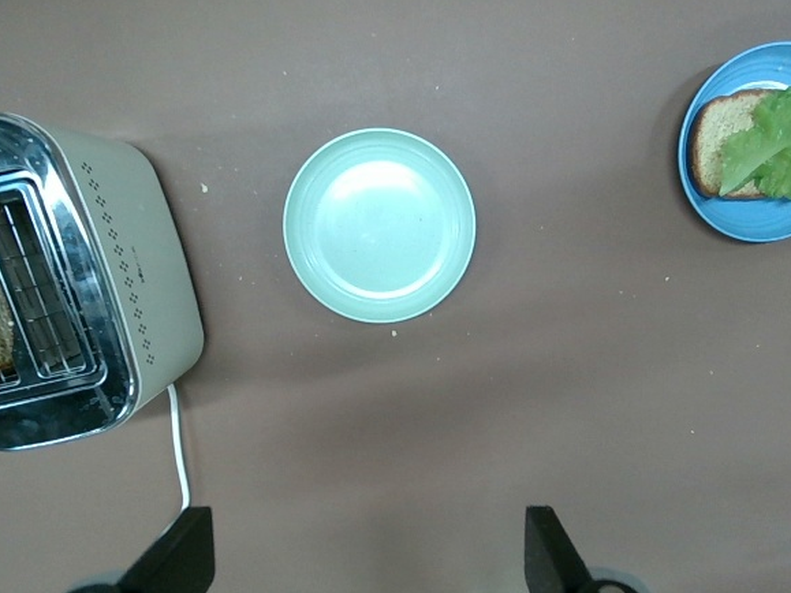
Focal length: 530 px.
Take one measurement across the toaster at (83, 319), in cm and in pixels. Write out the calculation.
Real size ≈ 24.4 cm
Edge pixels: (83, 134), (83, 436)
Size in pixels = 436 - 134 = 302 px
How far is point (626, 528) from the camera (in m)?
0.658
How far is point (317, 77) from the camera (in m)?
0.538
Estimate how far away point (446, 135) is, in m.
0.554
